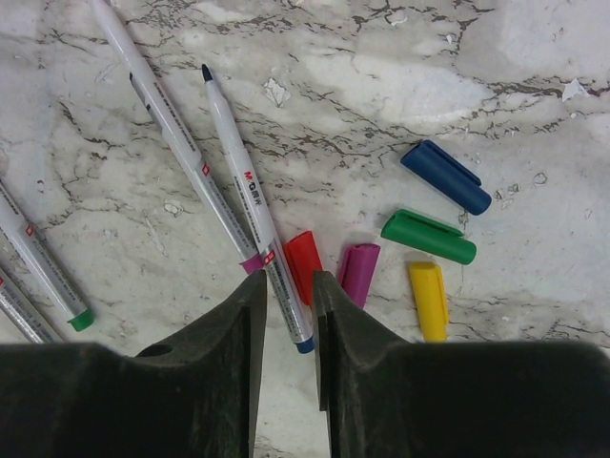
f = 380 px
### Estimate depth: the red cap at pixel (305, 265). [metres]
approximately 0.169 metres

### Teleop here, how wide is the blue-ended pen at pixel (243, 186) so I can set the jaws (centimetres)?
approximately 1.0 centimetres

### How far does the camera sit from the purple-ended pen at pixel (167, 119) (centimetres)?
approximately 15.2 centimetres

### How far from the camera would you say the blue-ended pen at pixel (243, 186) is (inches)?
approximately 6.2 inches

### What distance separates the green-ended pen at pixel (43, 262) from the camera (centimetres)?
approximately 17.1 centimetres

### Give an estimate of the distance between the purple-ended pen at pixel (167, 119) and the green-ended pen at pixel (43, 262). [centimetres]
approximately 9.0 centimetres

